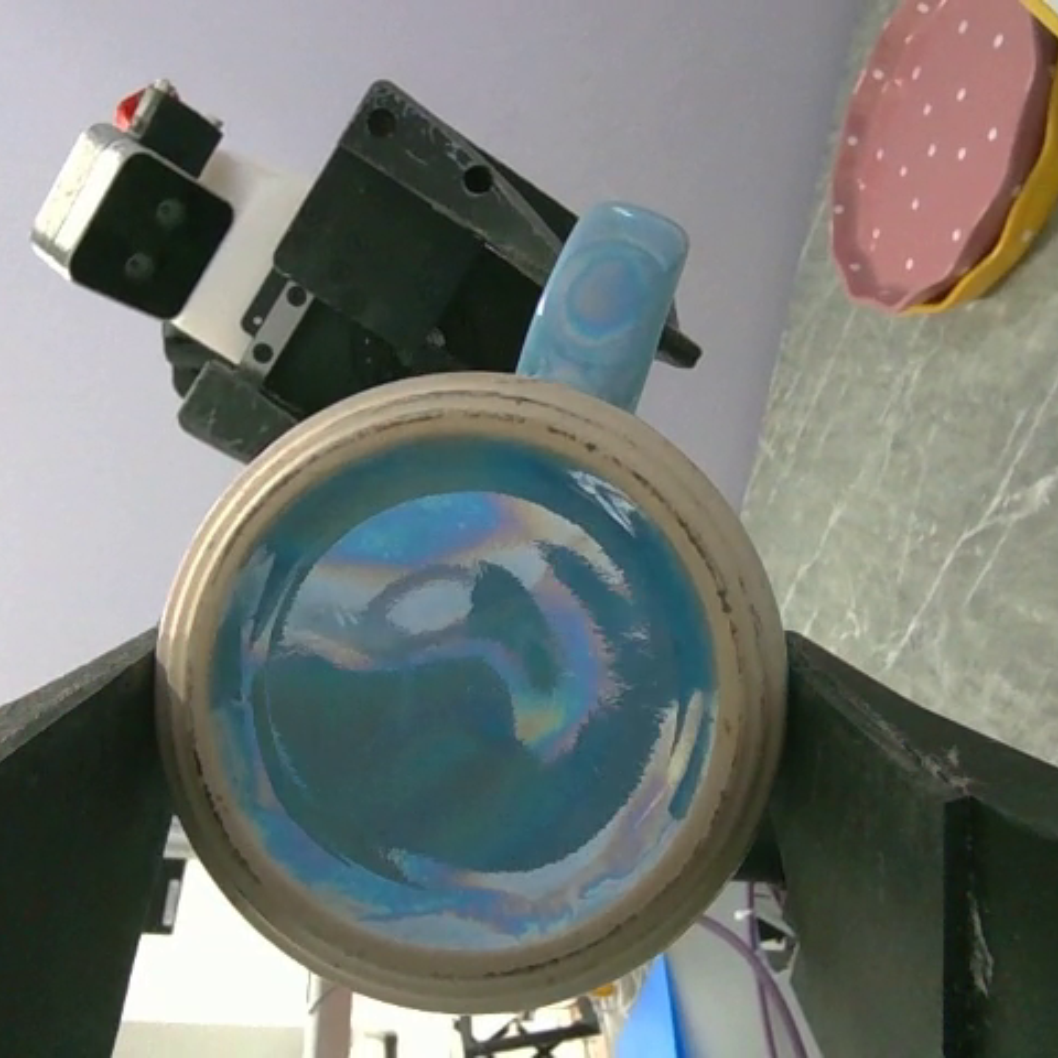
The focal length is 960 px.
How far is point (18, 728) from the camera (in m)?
0.098
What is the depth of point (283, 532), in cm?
12.5
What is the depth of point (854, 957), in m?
0.101
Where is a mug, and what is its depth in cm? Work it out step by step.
Location: (470, 640)
Endpoints: (396, 385), (548, 1001)
Apparent size = sqrt((548 - 396)^2 + (1001 - 385)^2) = 634 px
Real size: about 8.0 cm
Depth = focal length * real size / apparent size = 960 * 8.0 / 634 = 12.1 cm
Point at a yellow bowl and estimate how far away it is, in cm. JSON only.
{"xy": [1041, 175], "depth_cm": 45.7}
